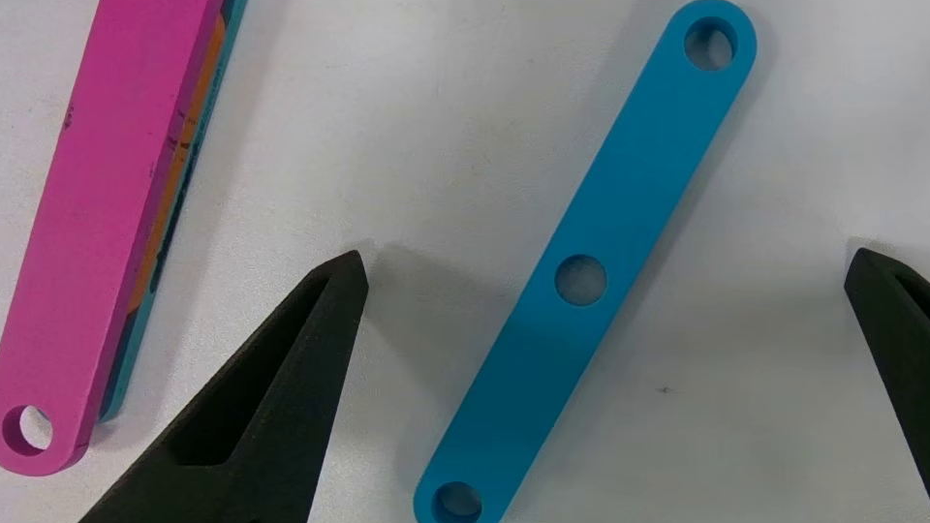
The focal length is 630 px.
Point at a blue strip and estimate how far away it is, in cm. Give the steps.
Pixel: (586, 277)
Edge pixels: (544, 251), (625, 295)
Apparent size = √((625 − 544)² + (295 − 251)²) = 92 px
Physical size ≈ 1.8 cm
Depth = focal length × physical size ÷ apparent size = 630 × 1.8 ÷ 92 = 12.3 cm
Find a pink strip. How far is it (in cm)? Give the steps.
Pixel: (109, 208)
Edge pixels: (46, 185), (154, 218)
Apparent size = √((154 − 46)² + (218 − 185)²) = 113 px
Physical size ≈ 2.0 cm
Depth = focal length × physical size ÷ apparent size = 630 × 2.0 ÷ 113 = 11.2 cm
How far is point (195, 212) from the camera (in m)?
0.13
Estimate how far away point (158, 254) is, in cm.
12.6
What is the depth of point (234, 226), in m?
0.13
